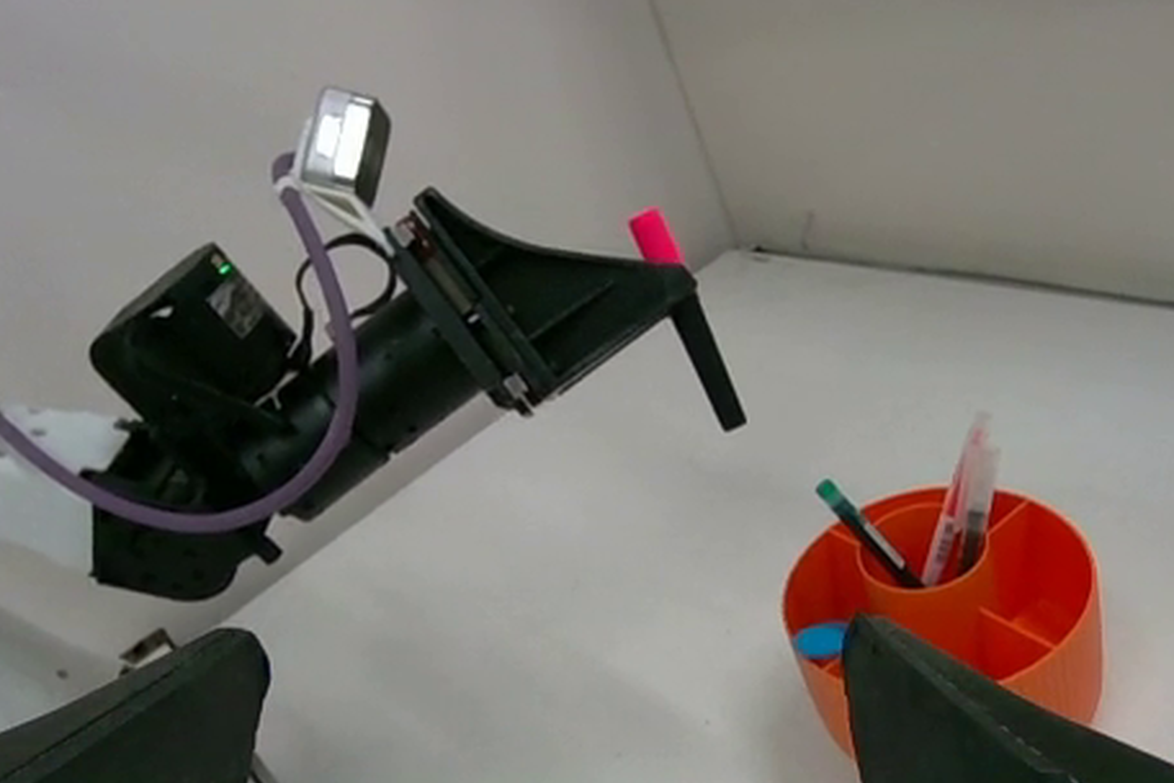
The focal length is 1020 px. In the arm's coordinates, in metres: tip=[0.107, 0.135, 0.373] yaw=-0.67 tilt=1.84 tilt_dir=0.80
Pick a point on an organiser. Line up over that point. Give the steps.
Organiser: at (1020, 619)
Spot straight below the gripper: below the picture
Error right in the picture ≈ 0.127 m
Error up in the picture ≈ 0.270 m
Picture right, in the arm's axes = (cos(yaw), sin(yaw)) = (cos(-0.67), sin(-0.67)) = (0.784, -0.621)
Picture up, in the arm's axes = (-sin(yaw), cos(yaw)) = (0.621, 0.784)
Move = error right × picture right + error up × picture up = 0.127 × (0.784, -0.621) + 0.270 × (0.621, 0.784) = (0.267, 0.133) m
New position = tip + move = (0.107, 0.135) + (0.267, 0.133) = (0.374, 0.268) m
Length of the move = √(0.267² + 0.133²) = 0.298 m
Lined up before the move (within 0.02 m)? 0.298 ≥ 0.02, so no
